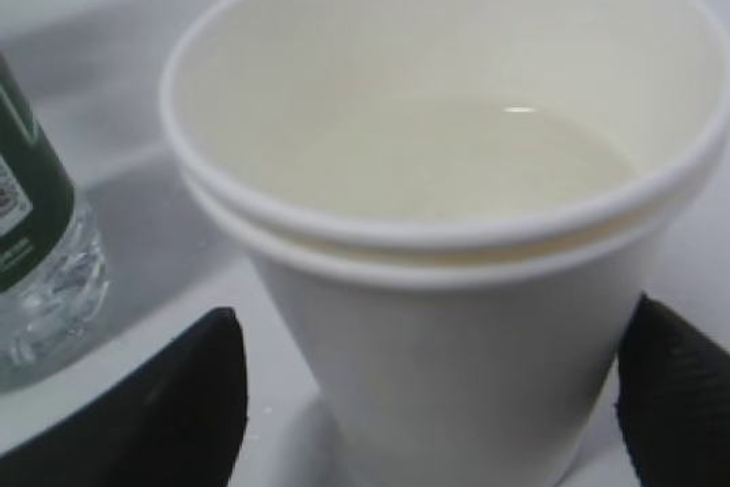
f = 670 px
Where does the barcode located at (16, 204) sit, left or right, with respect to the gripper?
left

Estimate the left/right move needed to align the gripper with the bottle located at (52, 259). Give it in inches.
3.4 inches left

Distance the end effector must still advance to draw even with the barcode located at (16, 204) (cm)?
roughly 3.1 centimetres

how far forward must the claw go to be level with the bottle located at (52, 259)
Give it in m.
roughly 0.038 metres

